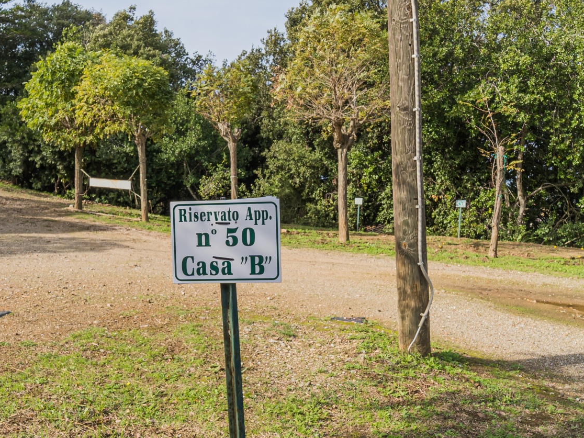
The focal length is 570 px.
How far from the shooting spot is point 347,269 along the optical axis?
1056 centimetres

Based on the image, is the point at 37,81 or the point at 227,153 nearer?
the point at 37,81

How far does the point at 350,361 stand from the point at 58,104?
46.7 feet

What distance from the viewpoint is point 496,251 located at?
13288 millimetres

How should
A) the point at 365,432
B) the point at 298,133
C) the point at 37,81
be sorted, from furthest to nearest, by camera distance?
the point at 298,133
the point at 37,81
the point at 365,432

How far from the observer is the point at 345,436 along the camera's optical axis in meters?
3.71

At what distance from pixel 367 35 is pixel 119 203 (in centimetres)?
1290

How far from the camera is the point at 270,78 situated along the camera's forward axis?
2266cm

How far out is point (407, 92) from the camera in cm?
506

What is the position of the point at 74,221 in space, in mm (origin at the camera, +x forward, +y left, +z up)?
(15772, 6173, -60)

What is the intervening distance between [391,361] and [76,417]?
8.58 ft

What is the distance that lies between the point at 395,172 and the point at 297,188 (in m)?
16.7

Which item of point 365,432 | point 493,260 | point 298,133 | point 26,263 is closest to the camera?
point 365,432

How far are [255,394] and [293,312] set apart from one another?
8.44 ft

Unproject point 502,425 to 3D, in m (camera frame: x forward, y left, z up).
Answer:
(3.99, -1.39, -1.38)

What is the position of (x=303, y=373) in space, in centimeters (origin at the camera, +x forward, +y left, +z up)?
(473, -9, -127)

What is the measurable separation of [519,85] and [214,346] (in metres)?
13.3

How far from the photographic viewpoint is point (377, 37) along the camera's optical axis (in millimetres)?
13703

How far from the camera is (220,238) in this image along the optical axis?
2379 mm

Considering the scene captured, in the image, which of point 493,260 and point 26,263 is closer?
point 26,263

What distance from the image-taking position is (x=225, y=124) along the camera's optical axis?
15.6 metres

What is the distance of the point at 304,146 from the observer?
21061 mm
